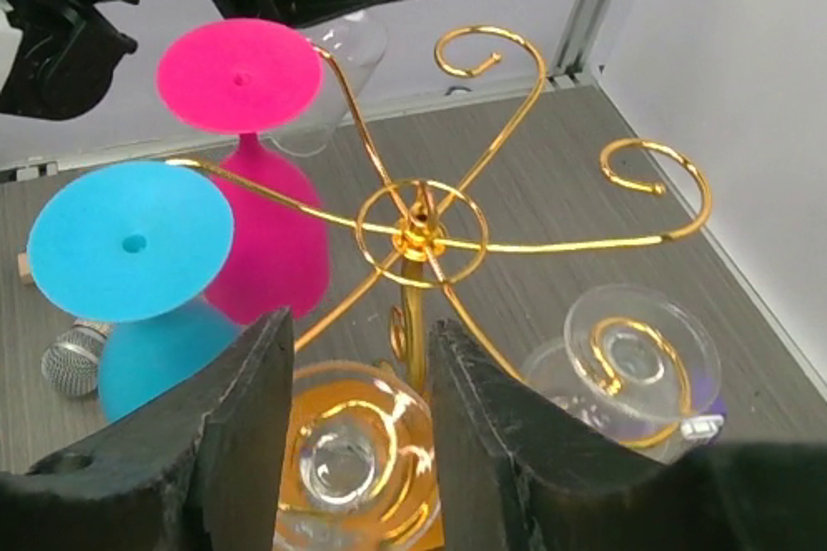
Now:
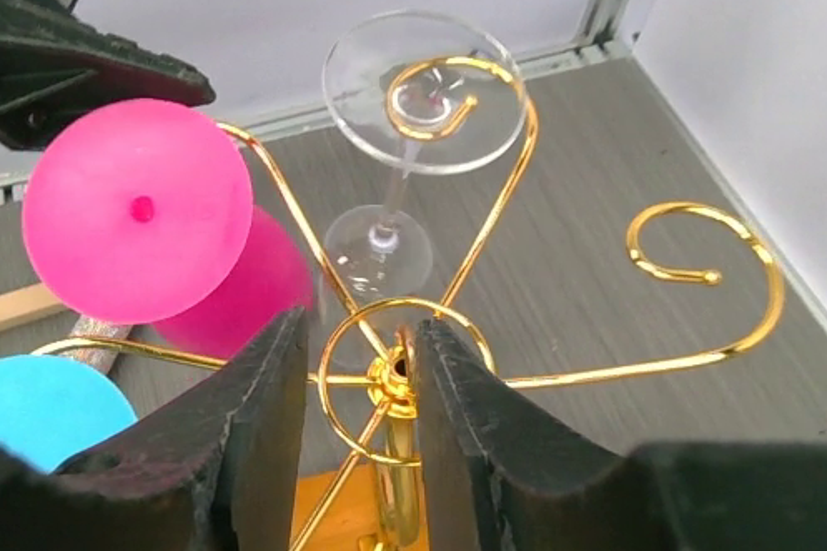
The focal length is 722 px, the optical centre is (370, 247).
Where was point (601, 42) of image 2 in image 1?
[572, 73]
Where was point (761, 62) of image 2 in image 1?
[706, 85]
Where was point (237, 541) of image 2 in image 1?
on the gripper
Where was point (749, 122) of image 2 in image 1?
[697, 137]
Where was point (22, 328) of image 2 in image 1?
hidden
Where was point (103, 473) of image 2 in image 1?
on the gripper
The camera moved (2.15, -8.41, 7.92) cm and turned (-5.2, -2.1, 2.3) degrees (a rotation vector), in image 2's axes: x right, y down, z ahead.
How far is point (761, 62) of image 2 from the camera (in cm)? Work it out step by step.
In image 1: (706, 85)
Lens distortion: small
Corrected for the turn = (706, 85) rotated by (5.2, 2.1, -2.3) degrees = (740, -4)
Parallax in y = -4 - 62 = -66 px
Pixels from centre = -4 - 247 = -251 px
Depth = (focal length × move down - pixels from centre × move ahead) / parallax = (722 × (-8.41) - (-251) × 7.92) / (-66) = (-6072.02 - (-1987.92)) / (-66) = -4084.1 / (-66) = 61.9 cm
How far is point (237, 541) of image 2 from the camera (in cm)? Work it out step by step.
In image 1: it moves with the camera, so can't triangulate
Depth ≈ 7.6 cm
